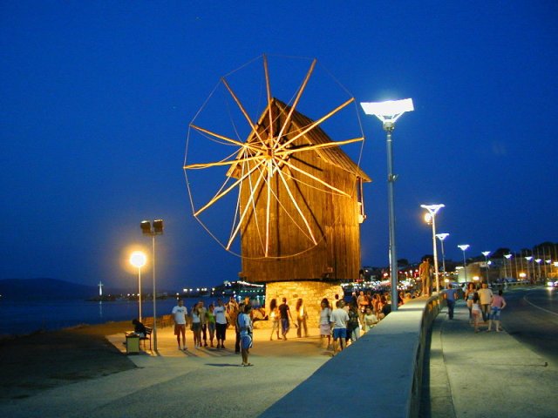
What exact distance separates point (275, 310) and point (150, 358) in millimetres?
9650

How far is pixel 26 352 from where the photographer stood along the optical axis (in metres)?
21.2

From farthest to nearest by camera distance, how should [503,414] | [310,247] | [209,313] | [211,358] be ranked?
[310,247], [209,313], [211,358], [503,414]

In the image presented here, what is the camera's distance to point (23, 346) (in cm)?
2400

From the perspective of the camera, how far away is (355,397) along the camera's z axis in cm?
608

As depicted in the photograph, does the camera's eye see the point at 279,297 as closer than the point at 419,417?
No

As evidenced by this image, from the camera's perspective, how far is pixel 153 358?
62.1 ft

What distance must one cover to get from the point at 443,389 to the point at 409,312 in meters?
6.88

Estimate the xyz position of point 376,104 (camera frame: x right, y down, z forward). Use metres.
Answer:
(3.13, -3.39, 19.56)

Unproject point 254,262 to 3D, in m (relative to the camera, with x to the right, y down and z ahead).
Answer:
(-1.36, 2.94, 33.28)

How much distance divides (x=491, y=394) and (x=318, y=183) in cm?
2206

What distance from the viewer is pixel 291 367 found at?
15.3m

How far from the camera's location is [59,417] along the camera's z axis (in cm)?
1024

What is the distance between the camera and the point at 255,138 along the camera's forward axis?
3406 centimetres

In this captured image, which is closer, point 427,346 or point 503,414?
point 503,414

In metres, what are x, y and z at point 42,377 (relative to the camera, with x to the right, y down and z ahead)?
(-5.84, 4.16, 14.97)

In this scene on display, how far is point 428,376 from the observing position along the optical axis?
12992 mm

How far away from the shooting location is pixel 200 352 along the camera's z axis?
819 inches

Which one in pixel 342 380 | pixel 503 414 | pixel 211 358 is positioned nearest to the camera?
pixel 342 380

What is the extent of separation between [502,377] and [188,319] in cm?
2357

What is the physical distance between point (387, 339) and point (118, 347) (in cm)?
1523

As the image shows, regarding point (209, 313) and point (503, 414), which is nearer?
point (503, 414)

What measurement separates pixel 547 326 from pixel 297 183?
1427 centimetres
